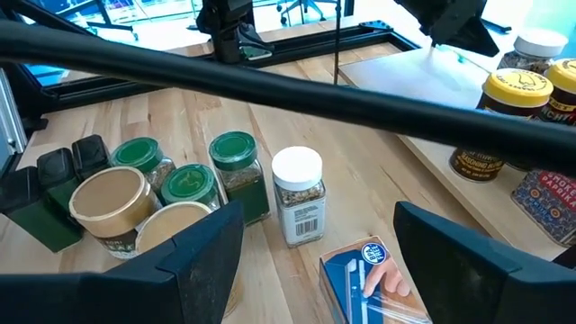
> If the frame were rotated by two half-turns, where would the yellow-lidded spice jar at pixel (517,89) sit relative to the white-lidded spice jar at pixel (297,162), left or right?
Right.
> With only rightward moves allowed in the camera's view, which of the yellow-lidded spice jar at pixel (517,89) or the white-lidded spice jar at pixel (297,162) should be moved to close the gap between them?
The white-lidded spice jar.
